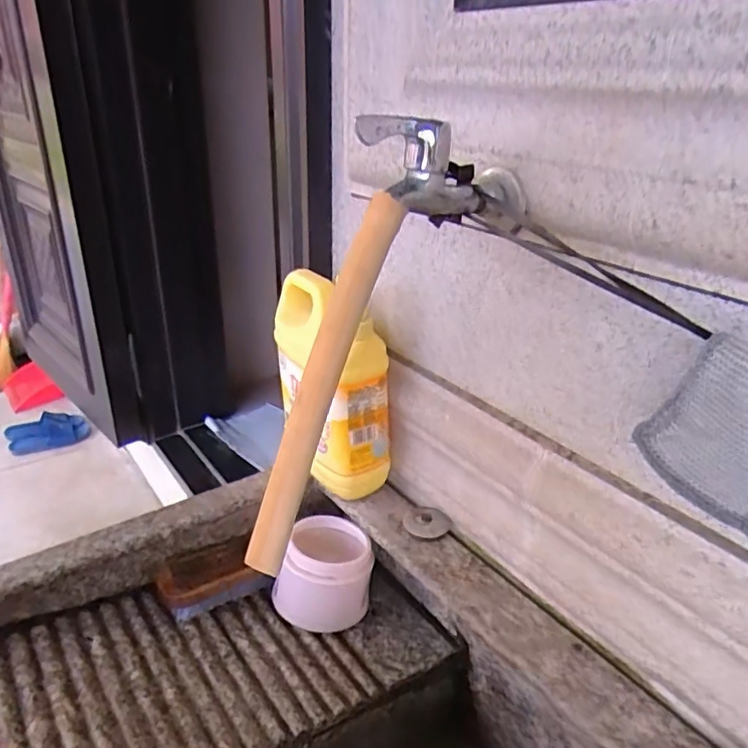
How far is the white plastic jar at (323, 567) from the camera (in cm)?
63.8
